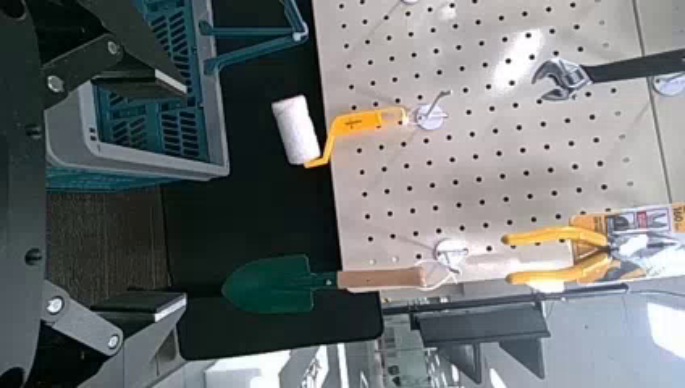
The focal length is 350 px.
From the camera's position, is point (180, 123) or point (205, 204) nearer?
point (180, 123)

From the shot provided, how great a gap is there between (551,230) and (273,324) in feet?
1.199

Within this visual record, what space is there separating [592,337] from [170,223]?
2.675 metres

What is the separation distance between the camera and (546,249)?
0.422 metres

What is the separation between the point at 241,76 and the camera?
50.4 cm

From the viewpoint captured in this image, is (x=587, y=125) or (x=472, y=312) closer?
(x=587, y=125)

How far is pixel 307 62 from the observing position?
0.495 metres

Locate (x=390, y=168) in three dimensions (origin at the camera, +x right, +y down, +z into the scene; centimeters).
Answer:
(5.9, -3.5, 45.3)

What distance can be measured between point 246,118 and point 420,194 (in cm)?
26.6

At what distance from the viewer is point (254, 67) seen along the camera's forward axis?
0.503 meters

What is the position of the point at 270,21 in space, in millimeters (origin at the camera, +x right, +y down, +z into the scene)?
(-107, -254, 505)

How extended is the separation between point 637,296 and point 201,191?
2796 mm

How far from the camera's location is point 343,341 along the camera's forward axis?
48.4 centimetres

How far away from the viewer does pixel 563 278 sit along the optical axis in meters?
0.335

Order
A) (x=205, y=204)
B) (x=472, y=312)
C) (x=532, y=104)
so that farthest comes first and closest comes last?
(x=472, y=312) → (x=205, y=204) → (x=532, y=104)

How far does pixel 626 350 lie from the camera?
2.202m

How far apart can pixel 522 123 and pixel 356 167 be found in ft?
0.707

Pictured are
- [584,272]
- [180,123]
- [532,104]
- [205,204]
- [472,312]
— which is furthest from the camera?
[472,312]

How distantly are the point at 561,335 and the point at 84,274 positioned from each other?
104.08 inches

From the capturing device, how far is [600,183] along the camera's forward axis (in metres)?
0.419

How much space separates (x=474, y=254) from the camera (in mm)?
432

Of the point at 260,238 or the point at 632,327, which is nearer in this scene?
the point at 260,238

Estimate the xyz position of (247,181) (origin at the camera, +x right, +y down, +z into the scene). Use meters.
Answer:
(-0.135, -0.020, 0.491)
